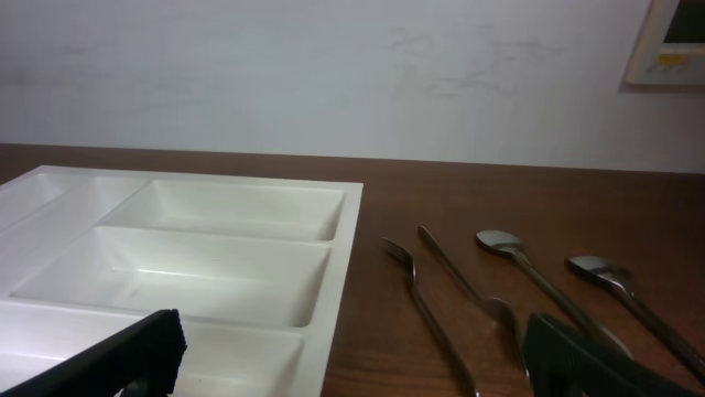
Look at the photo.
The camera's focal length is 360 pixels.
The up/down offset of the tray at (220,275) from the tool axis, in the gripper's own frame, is 149 millimeters down.
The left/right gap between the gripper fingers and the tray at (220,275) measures 131 millimeters left.
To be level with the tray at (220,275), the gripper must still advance 221 millimeters.
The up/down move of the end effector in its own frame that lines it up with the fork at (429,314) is 155 millimeters down.
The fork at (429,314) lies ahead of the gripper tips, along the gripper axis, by 174 millimeters.
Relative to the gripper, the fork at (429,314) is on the right.
